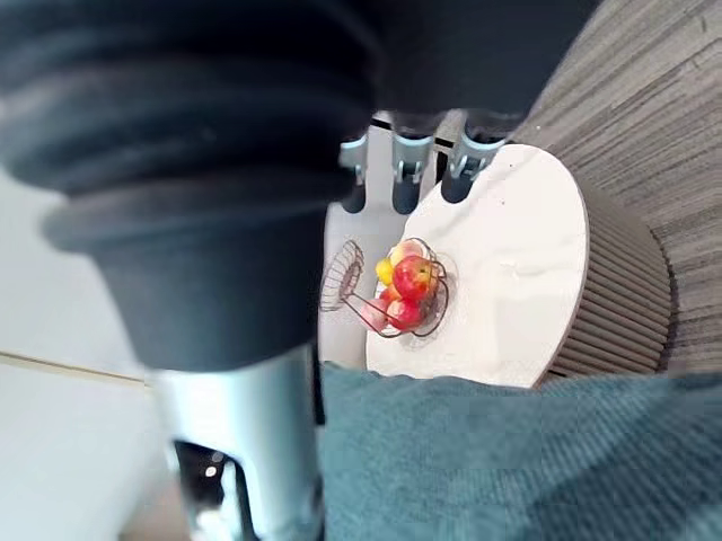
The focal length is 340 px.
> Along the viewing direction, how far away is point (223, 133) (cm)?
4.7 cm
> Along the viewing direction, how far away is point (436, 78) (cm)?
7.1 cm
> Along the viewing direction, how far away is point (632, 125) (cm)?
77.1 cm
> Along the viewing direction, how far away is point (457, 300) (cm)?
68.5 cm
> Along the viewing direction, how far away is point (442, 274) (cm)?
73.7 cm
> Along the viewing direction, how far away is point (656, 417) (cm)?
7.6 cm
